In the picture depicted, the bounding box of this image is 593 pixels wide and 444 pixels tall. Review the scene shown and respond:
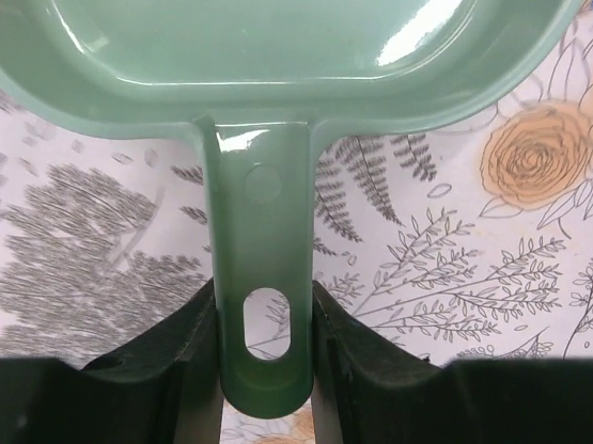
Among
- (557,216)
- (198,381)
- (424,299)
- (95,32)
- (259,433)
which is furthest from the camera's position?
(259,433)

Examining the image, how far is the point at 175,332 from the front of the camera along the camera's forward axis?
0.299 ft

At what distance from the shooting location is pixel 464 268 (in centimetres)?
18.6

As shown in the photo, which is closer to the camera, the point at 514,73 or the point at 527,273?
the point at 514,73

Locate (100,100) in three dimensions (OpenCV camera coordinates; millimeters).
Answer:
(-52, -32, 110)

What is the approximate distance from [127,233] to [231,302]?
0.093 m

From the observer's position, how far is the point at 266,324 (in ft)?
0.670

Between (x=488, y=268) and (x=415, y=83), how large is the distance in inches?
4.00

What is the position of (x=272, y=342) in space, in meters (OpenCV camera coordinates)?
(-0.012, 0.061, 0.209)

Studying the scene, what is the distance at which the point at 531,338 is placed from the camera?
0.667ft

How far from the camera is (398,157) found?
16.4 centimetres

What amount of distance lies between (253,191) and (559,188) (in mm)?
132

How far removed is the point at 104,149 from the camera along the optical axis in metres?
0.166

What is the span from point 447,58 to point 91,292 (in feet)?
0.597

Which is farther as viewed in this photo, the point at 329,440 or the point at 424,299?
the point at 424,299

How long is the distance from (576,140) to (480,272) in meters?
0.063

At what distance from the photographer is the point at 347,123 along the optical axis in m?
0.097

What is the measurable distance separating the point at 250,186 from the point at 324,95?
41mm

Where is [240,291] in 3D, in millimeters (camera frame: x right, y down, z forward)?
(-15, 19, 111)

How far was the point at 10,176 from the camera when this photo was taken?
17.2cm

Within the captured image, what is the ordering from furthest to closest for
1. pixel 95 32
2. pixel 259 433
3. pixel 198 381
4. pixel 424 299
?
pixel 259 433, pixel 424 299, pixel 95 32, pixel 198 381

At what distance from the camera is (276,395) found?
0.119 m

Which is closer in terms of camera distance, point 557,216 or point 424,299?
point 557,216
